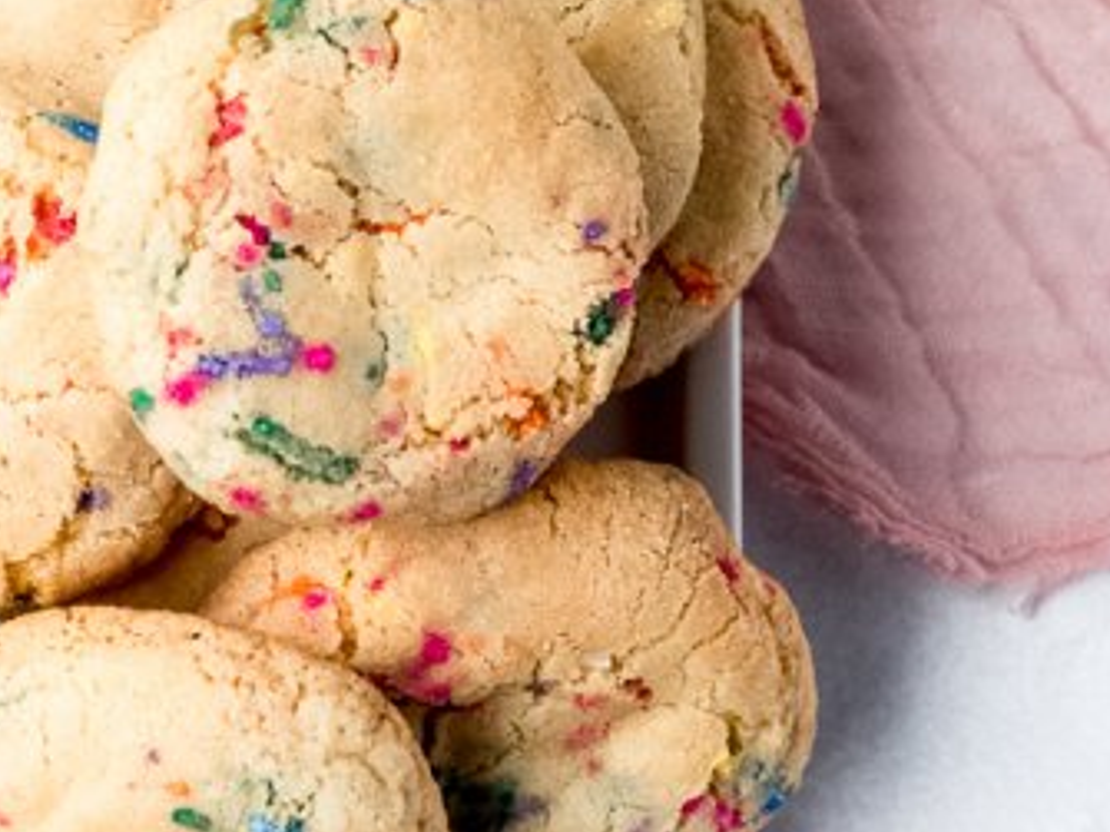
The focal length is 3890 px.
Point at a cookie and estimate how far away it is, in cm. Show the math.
Location: (564, 687)
Endpoints: (266, 548), (790, 793)
Apparent span = √((790 - 266)² + (793 - 548)²) = 578 px
Physical span ≈ 6.8 cm
Depth = focal length · physical span / apparent span = 3890 · 6.8 / 578 = 45.8 cm
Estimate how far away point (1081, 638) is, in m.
0.547
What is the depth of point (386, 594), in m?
0.442
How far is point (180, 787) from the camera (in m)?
0.424
